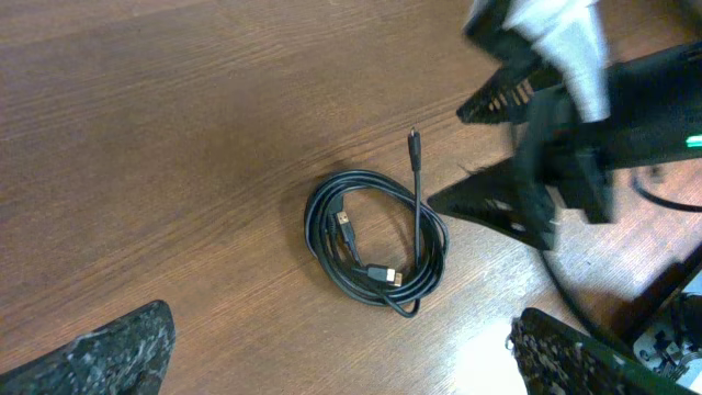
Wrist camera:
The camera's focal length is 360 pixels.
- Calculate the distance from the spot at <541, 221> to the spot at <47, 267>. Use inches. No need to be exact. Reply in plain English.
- A straight line from the spot at <541, 221> to the spot at <47, 267> would be 15 in long.
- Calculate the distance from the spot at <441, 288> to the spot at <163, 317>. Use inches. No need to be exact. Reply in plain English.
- A straight line from the spot at <441, 288> to the spot at <163, 317> would be 13 in long.
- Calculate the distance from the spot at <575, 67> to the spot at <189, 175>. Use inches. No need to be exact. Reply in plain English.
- A straight line from the spot at <575, 67> to the spot at <189, 175> would be 13 in long.
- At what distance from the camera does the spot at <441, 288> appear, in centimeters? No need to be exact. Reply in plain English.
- The range from the camera to the spot at <441, 288> is 38 cm.
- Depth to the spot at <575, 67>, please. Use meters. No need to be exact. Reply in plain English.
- The range from the camera to the spot at <575, 67> is 0.19 m.
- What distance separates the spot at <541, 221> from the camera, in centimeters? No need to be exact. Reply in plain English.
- Looking through the camera, the spot at <541, 221> is about 19 cm away.
